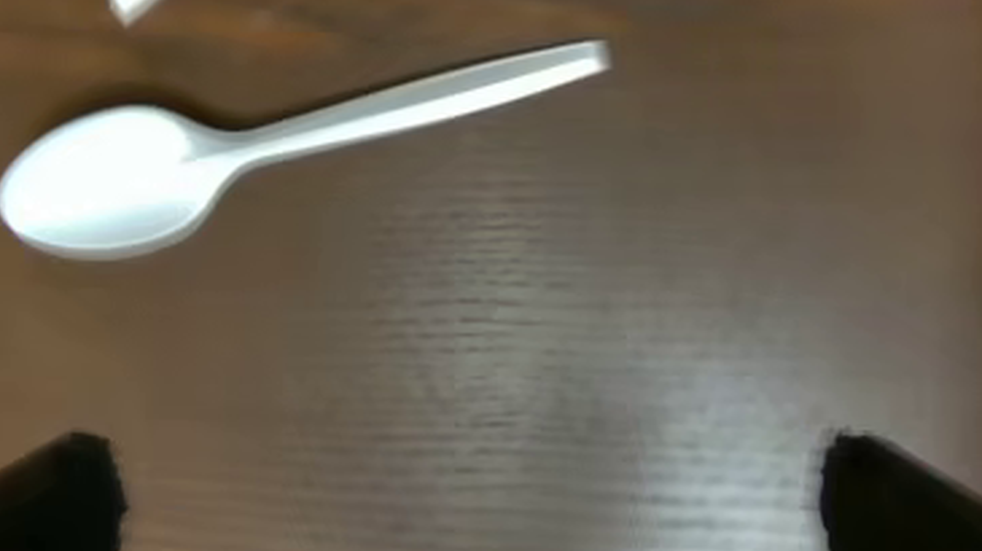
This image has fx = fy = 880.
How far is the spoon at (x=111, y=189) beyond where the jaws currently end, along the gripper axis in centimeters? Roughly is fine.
15 cm more.

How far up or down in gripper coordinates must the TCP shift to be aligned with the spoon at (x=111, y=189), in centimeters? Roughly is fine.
Move 4 cm down.

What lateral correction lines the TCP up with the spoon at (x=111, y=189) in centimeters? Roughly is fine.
About 10 cm left, I think.

